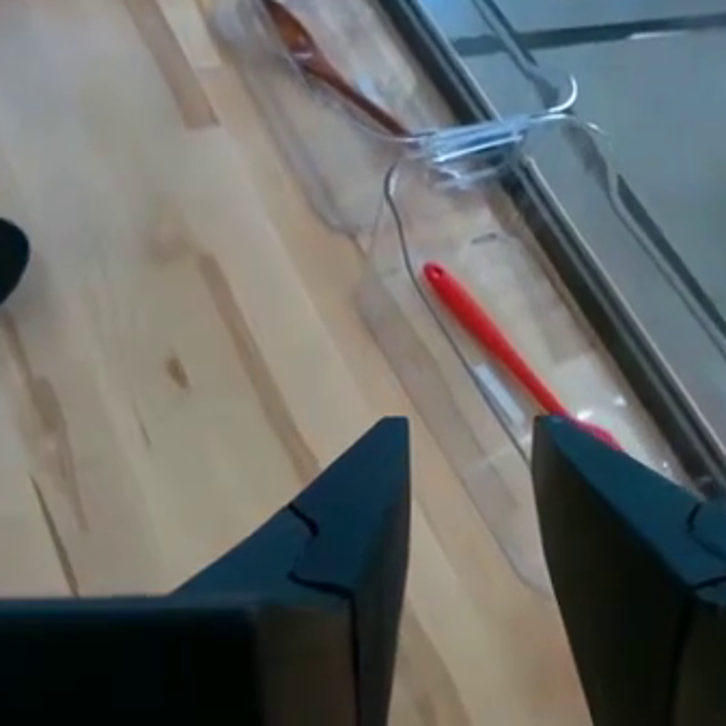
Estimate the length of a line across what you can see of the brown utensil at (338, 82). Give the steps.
True size ≈ 13.8 cm
Edges: (268, 12), (388, 133)
Size in pixels = √((388 - 268)² + (133 - 12)²) = 170 px
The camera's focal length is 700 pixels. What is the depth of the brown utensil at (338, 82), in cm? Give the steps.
Distance from the camera = focal length · true size / size in pixels = 700 · 13.8 / 170 = 56.8 cm
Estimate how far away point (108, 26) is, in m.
0.491
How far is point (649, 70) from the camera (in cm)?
233.4
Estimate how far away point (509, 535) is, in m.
0.407
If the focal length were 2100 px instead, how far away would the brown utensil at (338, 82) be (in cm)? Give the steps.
Distance from the camera = focal length · true size / size in pixels = 2100 · 13.8 / 170 = 170.5 cm
